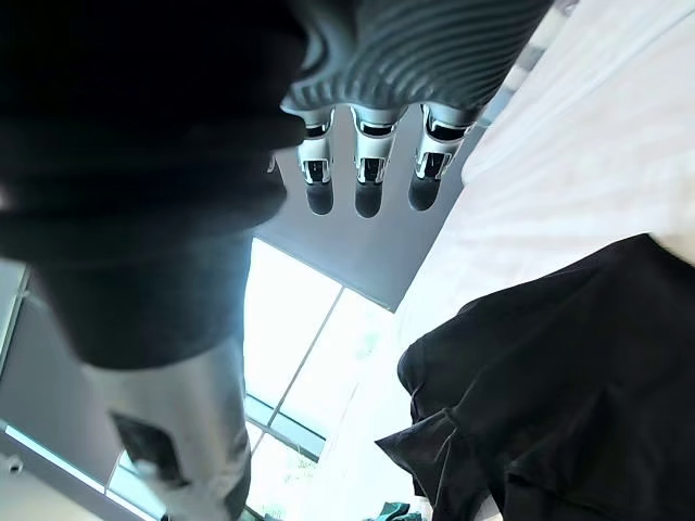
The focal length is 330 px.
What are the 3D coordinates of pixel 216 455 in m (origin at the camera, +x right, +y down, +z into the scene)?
(-0.027, 0.040, 0.071)

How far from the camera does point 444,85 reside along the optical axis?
3.24 inches

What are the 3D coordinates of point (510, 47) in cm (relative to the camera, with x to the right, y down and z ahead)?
(3.9, -5.1, 7.3)

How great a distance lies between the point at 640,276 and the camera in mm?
268

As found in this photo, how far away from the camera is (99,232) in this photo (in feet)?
0.157

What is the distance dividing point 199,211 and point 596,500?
0.933 feet

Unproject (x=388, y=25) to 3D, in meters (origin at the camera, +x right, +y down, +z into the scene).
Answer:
(0.010, -0.048, 0.063)

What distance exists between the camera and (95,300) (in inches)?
2.05

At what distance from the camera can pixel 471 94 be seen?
0.087 metres

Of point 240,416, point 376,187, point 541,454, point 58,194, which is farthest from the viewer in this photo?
point 541,454

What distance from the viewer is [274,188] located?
6.1 cm

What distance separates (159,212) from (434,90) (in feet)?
0.240

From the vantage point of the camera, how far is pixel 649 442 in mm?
198

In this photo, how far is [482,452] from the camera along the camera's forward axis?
29.9cm

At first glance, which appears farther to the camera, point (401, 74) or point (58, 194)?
point (401, 74)

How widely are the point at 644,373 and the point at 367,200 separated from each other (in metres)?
0.229

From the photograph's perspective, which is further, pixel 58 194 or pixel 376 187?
pixel 376 187

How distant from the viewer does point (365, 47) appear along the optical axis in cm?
6.7

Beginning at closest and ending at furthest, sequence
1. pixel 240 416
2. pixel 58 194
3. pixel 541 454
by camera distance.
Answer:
1. pixel 58 194
2. pixel 240 416
3. pixel 541 454

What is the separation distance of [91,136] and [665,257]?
1.194 feet

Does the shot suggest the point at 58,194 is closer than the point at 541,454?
Yes

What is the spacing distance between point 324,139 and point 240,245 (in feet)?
0.333

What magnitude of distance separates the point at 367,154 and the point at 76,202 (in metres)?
0.133
